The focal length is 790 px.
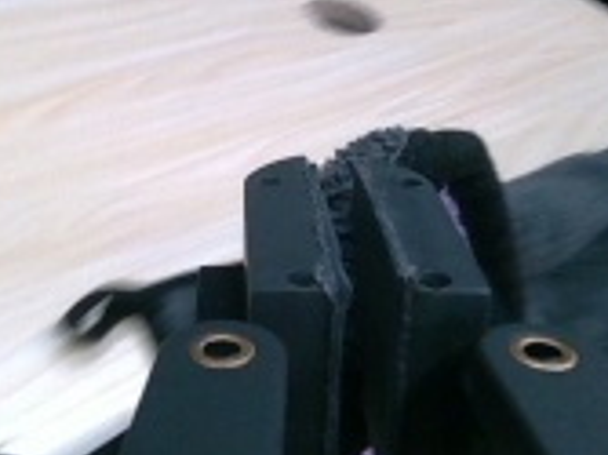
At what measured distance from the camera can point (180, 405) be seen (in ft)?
0.213

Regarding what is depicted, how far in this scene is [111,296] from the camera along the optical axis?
0.974 ft

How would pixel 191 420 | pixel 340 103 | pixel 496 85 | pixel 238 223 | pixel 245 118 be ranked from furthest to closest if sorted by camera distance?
1. pixel 496 85
2. pixel 340 103
3. pixel 245 118
4. pixel 238 223
5. pixel 191 420

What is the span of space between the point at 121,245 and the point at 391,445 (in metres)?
0.248

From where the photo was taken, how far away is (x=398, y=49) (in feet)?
1.657

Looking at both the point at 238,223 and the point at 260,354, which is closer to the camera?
the point at 260,354

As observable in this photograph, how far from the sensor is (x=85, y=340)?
0.281 metres

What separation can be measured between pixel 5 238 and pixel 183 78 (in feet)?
0.493

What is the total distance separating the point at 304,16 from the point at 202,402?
466 mm

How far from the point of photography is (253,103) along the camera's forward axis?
417 mm

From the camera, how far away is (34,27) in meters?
0.417

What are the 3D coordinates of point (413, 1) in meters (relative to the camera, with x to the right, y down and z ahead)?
(0.078, -0.163, 0.564)

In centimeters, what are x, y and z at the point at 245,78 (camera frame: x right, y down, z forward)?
(-3.3, -8.3, 43.2)

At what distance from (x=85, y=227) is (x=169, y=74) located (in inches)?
5.07

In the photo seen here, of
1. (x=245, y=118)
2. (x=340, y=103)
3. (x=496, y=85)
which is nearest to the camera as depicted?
(x=245, y=118)

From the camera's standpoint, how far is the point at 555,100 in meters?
0.505

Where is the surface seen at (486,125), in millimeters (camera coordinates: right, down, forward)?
(105, -60, 461)

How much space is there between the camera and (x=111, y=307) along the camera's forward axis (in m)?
0.294

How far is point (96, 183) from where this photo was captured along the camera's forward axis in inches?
13.40

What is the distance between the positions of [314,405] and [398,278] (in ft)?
0.053

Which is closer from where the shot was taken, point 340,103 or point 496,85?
point 340,103

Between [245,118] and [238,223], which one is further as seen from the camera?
[245,118]
